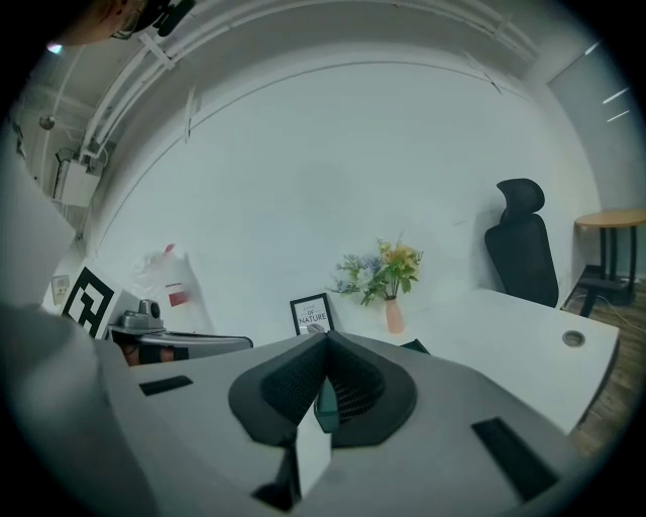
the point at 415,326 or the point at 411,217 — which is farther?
the point at 411,217

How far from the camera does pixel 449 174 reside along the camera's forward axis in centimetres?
51.1

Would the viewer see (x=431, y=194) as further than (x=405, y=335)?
Yes

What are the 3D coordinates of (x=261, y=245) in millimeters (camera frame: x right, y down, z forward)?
(-256, -52, 607)

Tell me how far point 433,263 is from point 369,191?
1.264ft

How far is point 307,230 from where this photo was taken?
23.02 inches

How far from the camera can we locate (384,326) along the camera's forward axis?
0.546 metres

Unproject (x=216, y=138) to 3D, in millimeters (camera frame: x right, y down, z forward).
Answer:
(-594, -664, 612)

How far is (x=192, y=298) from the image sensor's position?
65.8 centimetres

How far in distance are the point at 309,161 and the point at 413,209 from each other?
0.467m

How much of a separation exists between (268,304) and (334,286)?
1.025 ft

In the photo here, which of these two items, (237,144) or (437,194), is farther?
(237,144)

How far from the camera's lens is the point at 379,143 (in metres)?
0.539

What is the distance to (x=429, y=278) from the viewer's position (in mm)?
544

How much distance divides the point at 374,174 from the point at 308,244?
1.280 ft

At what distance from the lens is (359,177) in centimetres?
55.5

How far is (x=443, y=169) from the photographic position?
0.513 metres

